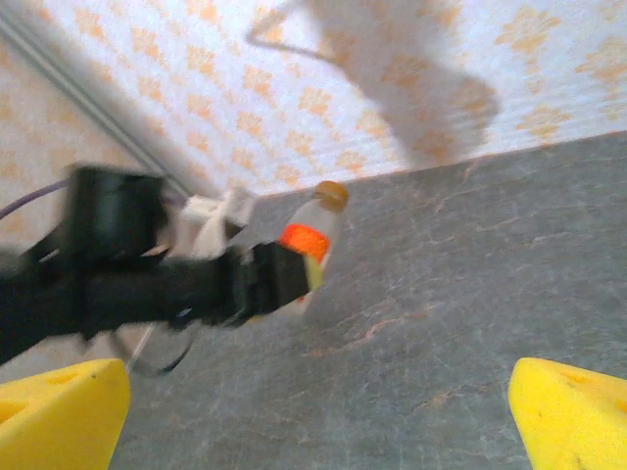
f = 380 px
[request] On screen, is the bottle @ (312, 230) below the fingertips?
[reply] no
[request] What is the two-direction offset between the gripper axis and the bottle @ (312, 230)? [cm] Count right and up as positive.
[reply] -1, -10
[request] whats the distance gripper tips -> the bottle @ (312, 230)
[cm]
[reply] 31
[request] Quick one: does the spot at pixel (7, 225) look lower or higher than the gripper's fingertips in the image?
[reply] higher
